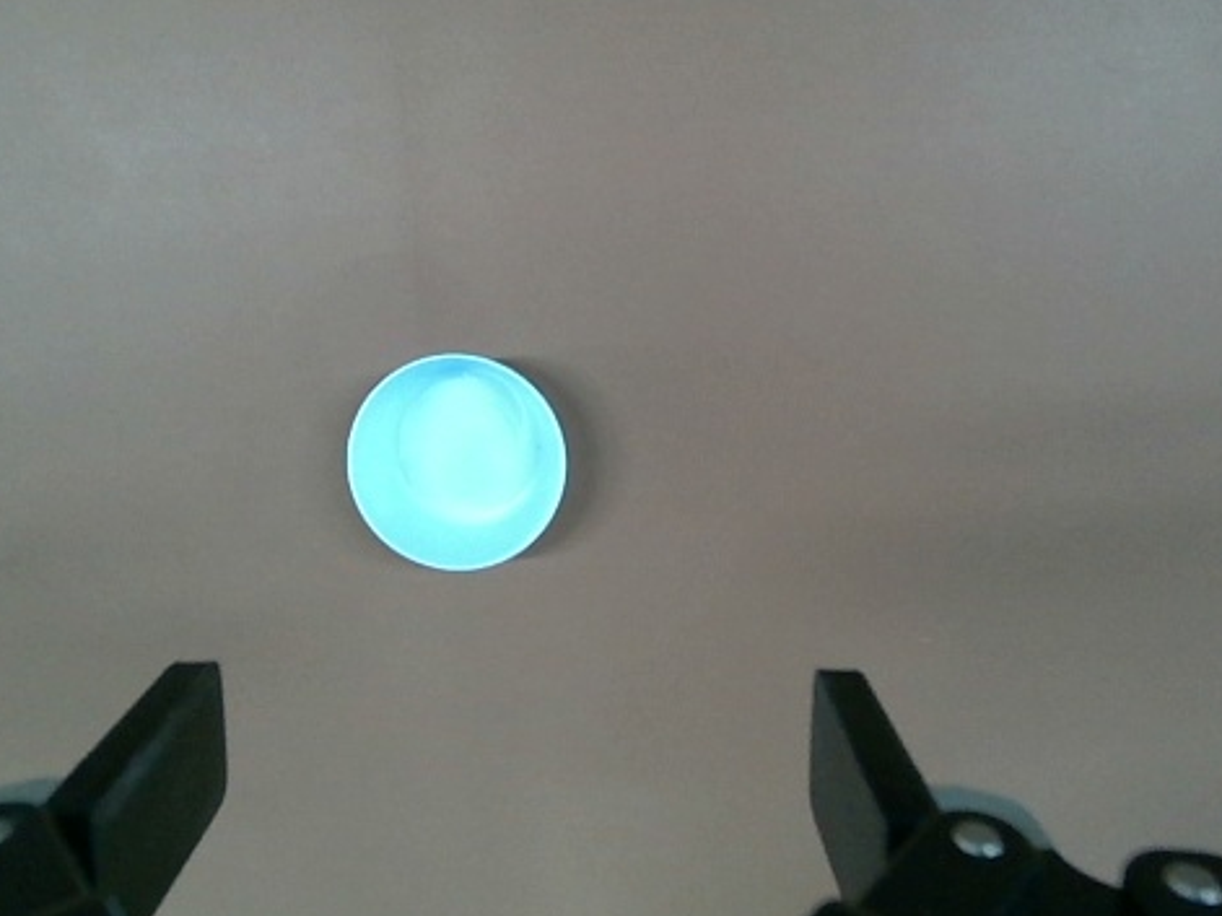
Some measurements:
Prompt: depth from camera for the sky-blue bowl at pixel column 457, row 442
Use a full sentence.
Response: From the lens, the sky-blue bowl at pixel column 457, row 442 is about 22.9 inches away.

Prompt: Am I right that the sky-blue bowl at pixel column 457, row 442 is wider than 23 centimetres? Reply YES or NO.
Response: NO.

